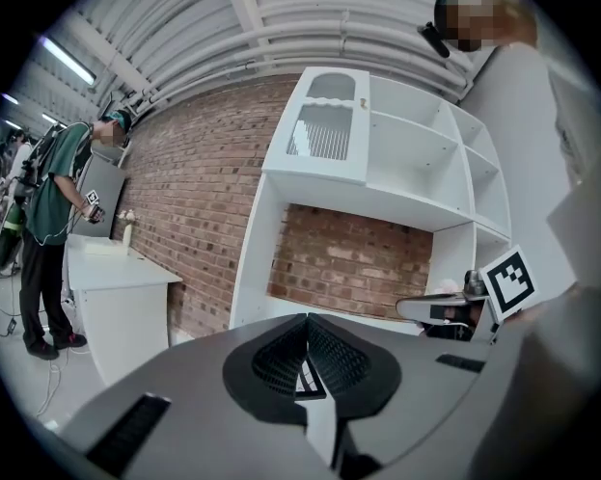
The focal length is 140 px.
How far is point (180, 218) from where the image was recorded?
0.827m

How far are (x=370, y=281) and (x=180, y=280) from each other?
1.056m

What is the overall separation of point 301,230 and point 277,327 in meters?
0.616

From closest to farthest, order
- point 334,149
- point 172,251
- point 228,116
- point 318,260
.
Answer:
1. point 334,149
2. point 318,260
3. point 172,251
4. point 228,116

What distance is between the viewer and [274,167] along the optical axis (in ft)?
1.296

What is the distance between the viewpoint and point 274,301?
593mm

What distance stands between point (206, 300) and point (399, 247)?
1.067 m

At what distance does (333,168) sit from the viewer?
36.6 centimetres

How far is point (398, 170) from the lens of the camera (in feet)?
1.901

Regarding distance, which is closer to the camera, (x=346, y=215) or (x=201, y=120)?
(x=346, y=215)

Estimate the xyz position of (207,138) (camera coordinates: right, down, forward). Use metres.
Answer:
(-0.716, -0.782, 0.887)

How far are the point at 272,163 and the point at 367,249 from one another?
53.1cm

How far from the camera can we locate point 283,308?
58.3 cm

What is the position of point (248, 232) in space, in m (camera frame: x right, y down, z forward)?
(-0.146, -0.020, 0.399)

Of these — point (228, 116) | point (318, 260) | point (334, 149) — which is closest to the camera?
point (334, 149)

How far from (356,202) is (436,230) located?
40.7 cm

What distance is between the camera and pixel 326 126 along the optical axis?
39.5 cm

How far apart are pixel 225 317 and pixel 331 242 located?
697 mm

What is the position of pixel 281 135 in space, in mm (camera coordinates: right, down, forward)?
(-64, -336, 409)

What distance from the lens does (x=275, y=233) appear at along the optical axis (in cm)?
59.1

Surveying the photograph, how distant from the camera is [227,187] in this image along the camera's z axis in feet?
2.595

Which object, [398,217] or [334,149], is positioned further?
[398,217]

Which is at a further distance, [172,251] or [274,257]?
[172,251]
